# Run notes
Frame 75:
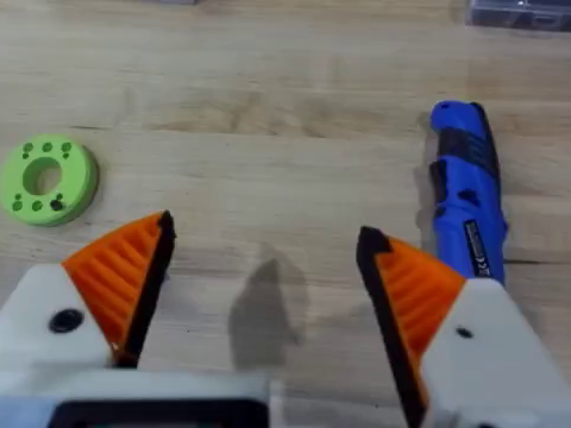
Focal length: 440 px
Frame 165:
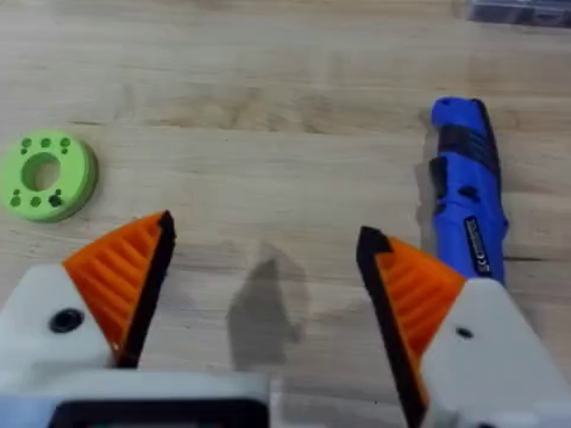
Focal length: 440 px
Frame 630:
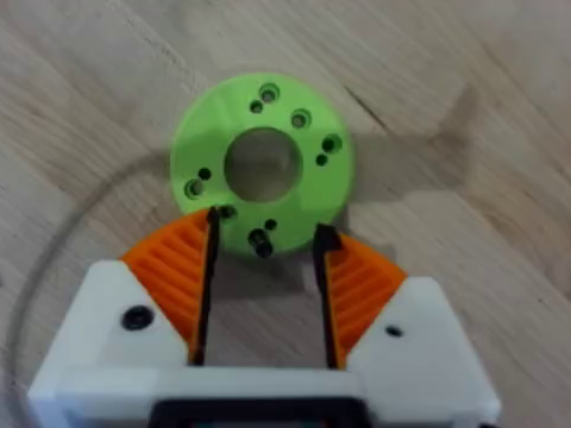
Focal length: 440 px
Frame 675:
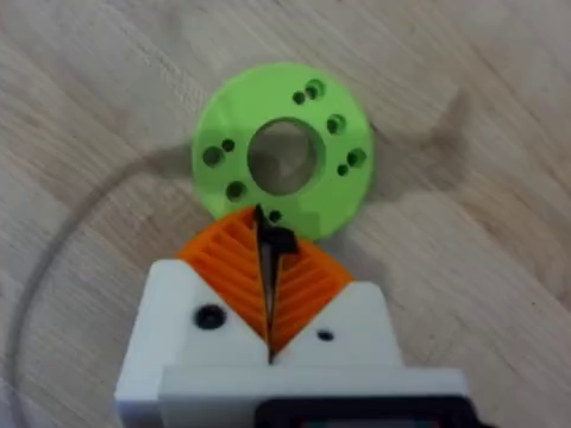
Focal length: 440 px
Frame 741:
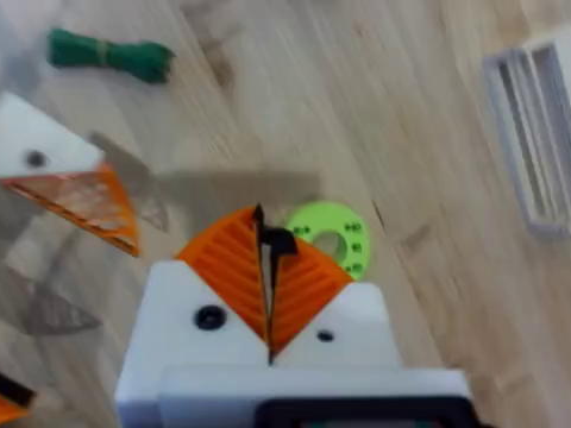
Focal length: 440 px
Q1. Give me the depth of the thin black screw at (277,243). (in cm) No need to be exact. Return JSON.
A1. {"estimate_cm": 18}

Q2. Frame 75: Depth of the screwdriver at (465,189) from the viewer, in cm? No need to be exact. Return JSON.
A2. {"estimate_cm": 35}

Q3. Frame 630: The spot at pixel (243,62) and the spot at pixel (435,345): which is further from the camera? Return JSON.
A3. {"estimate": "spot at pixel (243,62)"}

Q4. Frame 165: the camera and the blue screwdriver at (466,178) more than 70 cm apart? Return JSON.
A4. {"estimate": false}

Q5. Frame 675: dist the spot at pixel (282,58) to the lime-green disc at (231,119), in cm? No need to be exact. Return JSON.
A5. {"estimate_cm": 4}

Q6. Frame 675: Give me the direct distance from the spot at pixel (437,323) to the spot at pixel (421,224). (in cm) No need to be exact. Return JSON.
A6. {"estimate_cm": 6}

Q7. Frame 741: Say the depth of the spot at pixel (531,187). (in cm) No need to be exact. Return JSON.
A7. {"estimate_cm": 47}

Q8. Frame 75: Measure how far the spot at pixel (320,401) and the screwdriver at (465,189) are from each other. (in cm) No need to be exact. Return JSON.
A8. {"estimate_cm": 20}

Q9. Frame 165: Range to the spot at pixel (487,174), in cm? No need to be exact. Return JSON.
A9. {"estimate_cm": 35}

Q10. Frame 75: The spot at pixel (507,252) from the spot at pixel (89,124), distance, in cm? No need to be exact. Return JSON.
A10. {"estimate_cm": 40}

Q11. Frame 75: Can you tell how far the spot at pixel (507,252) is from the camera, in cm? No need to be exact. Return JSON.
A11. {"estimate_cm": 37}

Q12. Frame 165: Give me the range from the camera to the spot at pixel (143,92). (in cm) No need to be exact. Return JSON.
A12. {"estimate_cm": 42}

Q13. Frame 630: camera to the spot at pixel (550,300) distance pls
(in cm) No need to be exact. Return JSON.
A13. {"estimate_cm": 25}

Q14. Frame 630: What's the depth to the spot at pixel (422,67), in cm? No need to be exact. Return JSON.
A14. {"estimate_cm": 23}

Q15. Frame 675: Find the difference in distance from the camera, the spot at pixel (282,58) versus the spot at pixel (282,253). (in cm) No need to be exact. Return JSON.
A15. {"estimate_cm": 4}

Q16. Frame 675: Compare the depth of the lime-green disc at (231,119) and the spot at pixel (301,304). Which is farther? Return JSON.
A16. {"estimate": "lime-green disc at (231,119)"}

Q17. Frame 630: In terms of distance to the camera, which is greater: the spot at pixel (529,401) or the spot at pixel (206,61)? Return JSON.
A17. {"estimate": "spot at pixel (529,401)"}

